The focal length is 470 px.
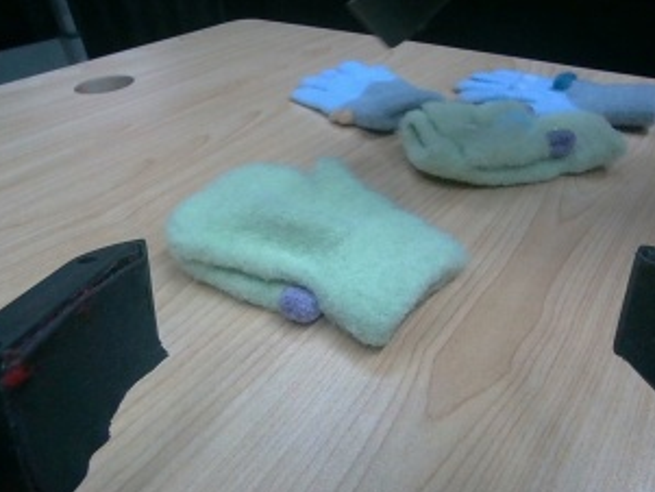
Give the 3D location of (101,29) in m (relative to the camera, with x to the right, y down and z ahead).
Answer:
(-0.772, -0.740, 1.624)

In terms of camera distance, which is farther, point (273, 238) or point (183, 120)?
point (183, 120)

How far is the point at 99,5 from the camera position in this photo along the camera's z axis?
1605mm

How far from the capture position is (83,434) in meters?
0.073

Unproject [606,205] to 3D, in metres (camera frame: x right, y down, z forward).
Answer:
(0.138, -0.020, 0.229)

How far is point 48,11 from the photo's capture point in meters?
1.547

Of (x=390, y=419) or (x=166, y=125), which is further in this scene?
(x=166, y=125)

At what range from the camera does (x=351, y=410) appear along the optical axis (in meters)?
0.146

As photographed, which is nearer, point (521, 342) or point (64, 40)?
point (521, 342)

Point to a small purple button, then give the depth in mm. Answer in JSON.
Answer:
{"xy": [301, 303], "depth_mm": 171}

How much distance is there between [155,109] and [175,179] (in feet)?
0.395

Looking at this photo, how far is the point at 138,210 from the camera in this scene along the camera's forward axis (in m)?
0.247

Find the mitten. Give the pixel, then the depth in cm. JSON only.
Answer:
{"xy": [316, 249], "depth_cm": 18.5}

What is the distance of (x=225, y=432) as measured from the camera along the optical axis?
14.3cm

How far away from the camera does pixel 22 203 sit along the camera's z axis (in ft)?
0.850

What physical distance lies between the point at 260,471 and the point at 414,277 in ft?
0.264

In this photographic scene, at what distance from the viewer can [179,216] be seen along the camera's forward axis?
197 mm

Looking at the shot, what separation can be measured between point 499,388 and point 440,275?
4.4cm

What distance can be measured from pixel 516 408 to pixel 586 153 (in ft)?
0.540
